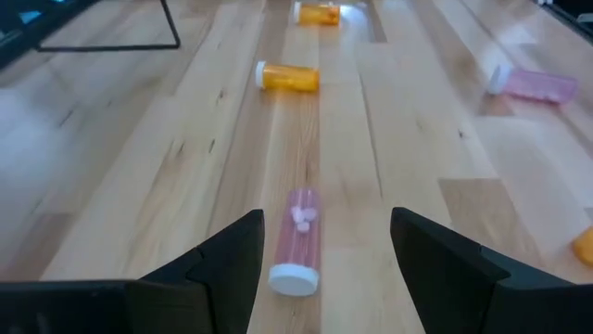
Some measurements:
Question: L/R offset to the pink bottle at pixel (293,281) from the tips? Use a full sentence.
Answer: Compared with the fingertips, the pink bottle at pixel (293,281) sits off to the side by 1.4 cm to the left.

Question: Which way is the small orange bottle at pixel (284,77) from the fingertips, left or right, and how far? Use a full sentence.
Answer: In the left-right direction, the small orange bottle at pixel (284,77) is displaced from the claw by 2.6 cm to the left.

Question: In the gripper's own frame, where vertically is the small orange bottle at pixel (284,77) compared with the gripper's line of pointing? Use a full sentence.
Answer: The vertical component of the small orange bottle at pixel (284,77)'s offset from the gripper axis, in the wrist image, is 4.0 cm up.

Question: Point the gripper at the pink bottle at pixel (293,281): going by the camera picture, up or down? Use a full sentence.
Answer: To be aimed dead at the pink bottle at pixel (293,281), I should move in my camera view down.

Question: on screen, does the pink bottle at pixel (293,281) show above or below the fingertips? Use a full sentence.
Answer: In the frame, the pink bottle at pixel (293,281) is below the fingertips.

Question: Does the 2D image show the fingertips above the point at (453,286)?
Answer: Yes.

